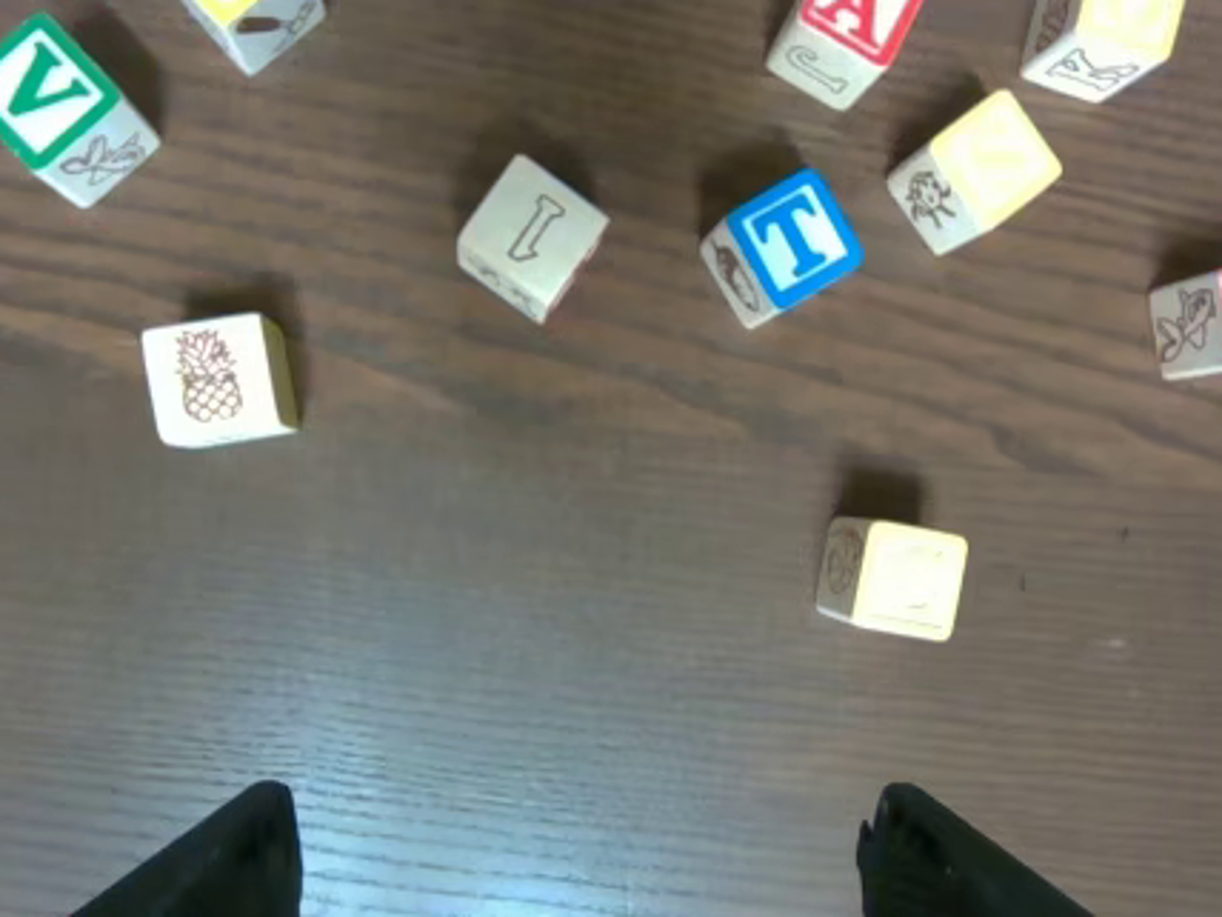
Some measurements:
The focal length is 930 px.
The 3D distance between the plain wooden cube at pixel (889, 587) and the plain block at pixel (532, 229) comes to 5.4 inches.
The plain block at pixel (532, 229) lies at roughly 9.6 inches from the camera.
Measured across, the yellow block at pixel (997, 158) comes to 1.1 inches.
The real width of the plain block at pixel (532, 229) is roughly 1.2 inches.
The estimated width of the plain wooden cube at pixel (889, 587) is 1.5 inches.
